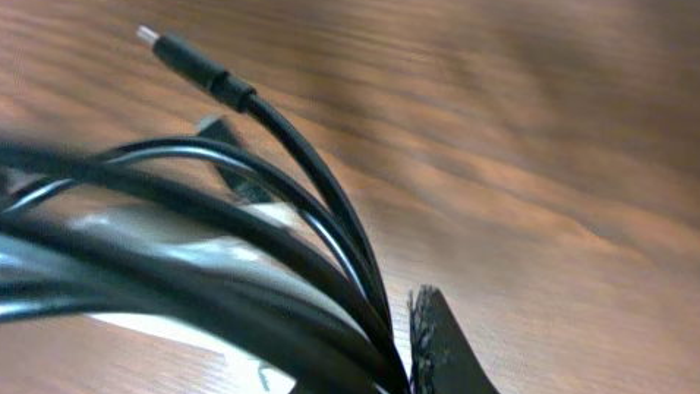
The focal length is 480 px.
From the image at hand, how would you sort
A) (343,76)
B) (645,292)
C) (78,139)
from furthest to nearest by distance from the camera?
(78,139) > (343,76) > (645,292)

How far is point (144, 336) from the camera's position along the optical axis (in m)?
0.282

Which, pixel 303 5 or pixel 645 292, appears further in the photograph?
pixel 303 5

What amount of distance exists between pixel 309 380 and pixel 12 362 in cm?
31.4

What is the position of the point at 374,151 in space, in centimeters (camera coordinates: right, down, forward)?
(1.4, -2.5, 26.2)

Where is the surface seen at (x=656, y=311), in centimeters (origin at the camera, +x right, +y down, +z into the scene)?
(14.7, 5.5, 21.9)

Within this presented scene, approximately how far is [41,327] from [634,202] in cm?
34.0

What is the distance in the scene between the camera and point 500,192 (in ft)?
0.797

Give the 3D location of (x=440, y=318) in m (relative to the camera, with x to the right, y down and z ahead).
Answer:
(0.015, 0.020, 0.080)

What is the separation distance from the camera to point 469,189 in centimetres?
24.7

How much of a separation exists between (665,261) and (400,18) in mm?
188

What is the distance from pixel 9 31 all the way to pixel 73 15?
0.164 feet

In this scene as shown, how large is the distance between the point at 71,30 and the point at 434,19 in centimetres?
24.0

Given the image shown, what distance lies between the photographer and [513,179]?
24.2cm

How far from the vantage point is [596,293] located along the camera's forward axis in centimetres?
22.6

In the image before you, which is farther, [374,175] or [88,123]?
[88,123]

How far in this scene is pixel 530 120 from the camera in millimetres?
243

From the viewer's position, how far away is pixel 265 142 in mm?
279

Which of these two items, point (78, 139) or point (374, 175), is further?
point (78, 139)

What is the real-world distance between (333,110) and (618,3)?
0.166 meters

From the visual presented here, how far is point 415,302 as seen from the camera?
24.8 centimetres

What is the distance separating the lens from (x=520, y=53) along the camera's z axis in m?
0.248

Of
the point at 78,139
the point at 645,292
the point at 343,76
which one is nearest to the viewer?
the point at 645,292
